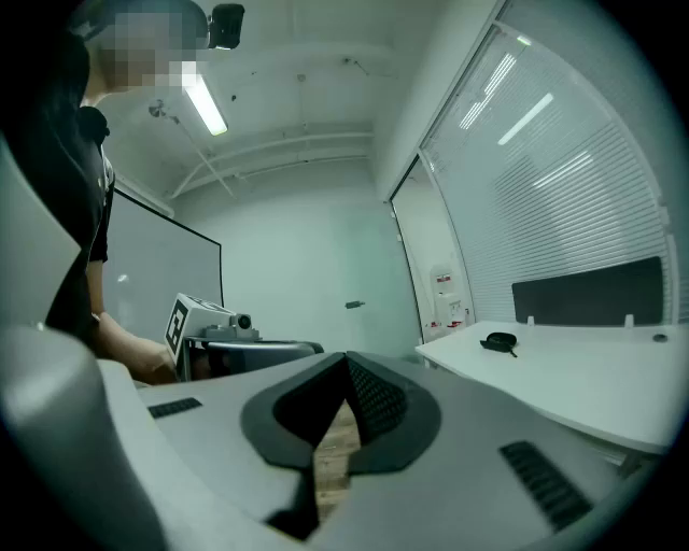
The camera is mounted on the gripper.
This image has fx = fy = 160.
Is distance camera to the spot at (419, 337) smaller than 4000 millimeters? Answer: Yes
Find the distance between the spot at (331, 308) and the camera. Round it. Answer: 74 inches
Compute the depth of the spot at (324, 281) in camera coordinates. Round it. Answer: 76 inches
